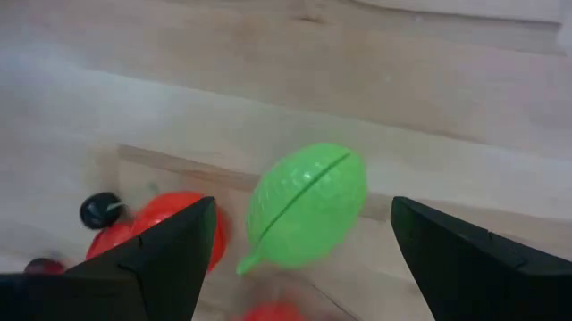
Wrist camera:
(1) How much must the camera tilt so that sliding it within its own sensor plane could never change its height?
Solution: Approx. 21 deg.
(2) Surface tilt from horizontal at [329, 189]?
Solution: Approx. 31 deg.
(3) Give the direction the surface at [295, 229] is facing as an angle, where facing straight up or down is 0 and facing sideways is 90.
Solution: Approx. 12 deg.
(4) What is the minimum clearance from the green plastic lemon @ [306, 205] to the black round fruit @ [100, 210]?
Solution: Approx. 96 mm.
